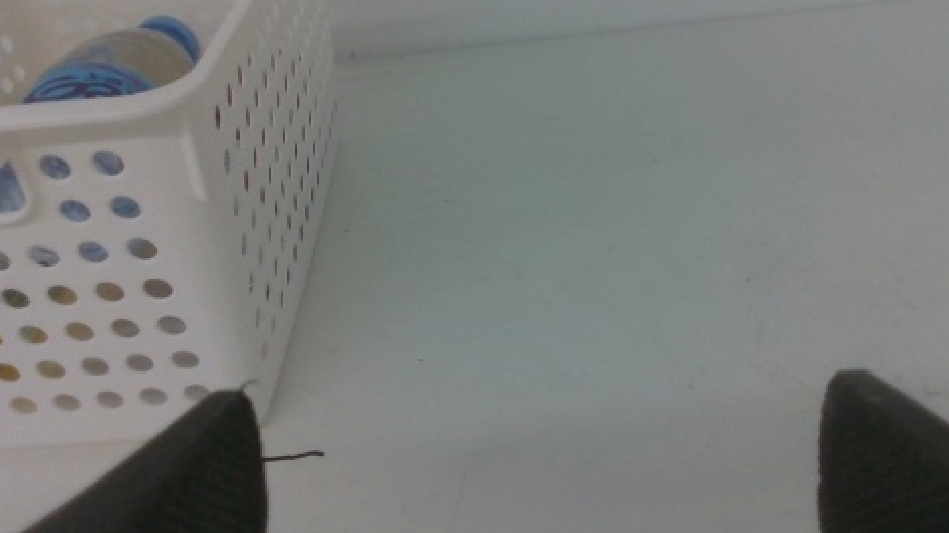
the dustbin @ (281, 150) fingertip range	10.6 inches
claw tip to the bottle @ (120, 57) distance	12.4 inches
